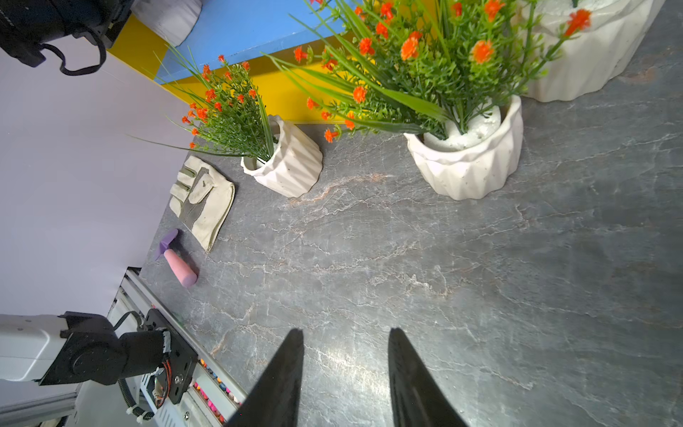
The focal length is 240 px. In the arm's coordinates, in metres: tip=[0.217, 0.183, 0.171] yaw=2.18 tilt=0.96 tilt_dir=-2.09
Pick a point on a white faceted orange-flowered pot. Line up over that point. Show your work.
White faceted orange-flowered pot: at (596, 57)
Where the gripper would land: (434, 325)
Error right in the picture ≈ 0.148 m
Error up in the picture ≈ 0.175 m
Picture right, in the arm's axes = (cos(yaw), sin(yaw)) = (cos(2.18), sin(2.18)) = (-0.572, 0.820)
Picture up, in the arm's axes = (-sin(yaw), cos(yaw)) = (-0.820, -0.572)
Move = error right × picture right + error up × picture up = 0.148 × (-0.572, 0.820) + 0.175 × (-0.820, -0.572) = (-0.228, 0.021) m
Goal = tip + move = (0.217, 0.183) + (-0.228, 0.021) = (-0.011, 0.204) m
Length of the move = √((-0.228)² + 0.021²) = 0.229 m
Lined up before the move (within 0.02 m)? 0.229 ≥ 0.02, so no
